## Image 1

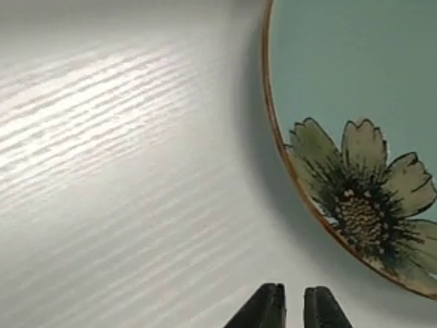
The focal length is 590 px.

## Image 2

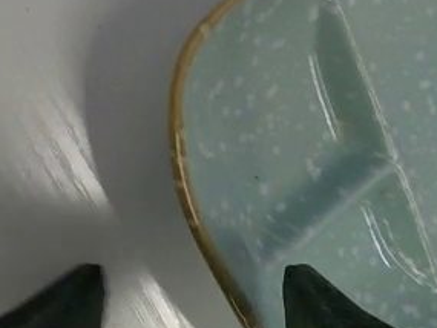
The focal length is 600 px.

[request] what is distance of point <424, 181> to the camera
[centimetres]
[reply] Maybe 19.3 cm.
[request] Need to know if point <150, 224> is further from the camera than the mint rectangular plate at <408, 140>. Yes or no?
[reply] no
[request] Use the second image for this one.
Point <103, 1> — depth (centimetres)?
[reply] Roughly 13.7 cm.
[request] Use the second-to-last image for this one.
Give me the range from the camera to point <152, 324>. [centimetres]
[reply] Point <152, 324> sits about 22.1 cm away.
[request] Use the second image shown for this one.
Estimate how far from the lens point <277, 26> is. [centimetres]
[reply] 14.7 cm from the camera.
